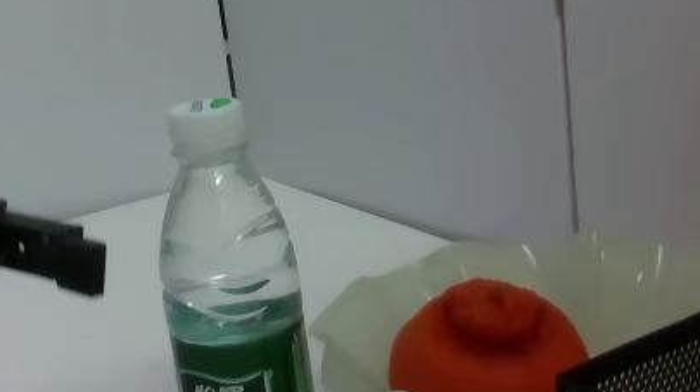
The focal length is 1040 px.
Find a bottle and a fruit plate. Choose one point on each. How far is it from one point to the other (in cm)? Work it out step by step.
Bottle: at (227, 251), depth ~ 43.0 cm
Fruit plate: at (623, 289), depth ~ 53.7 cm
Gap across the image ~ 20.6 cm
Depth gap = 53.7 - 43.0 = 10.7 cm
Distance = sqrt(gap across the image**2 + depth gap**2) = sqrt(20.6**2 + 10.7**2) = 23.2 cm
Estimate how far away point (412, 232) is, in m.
0.773
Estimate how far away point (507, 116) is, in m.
0.669
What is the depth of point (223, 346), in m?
0.433
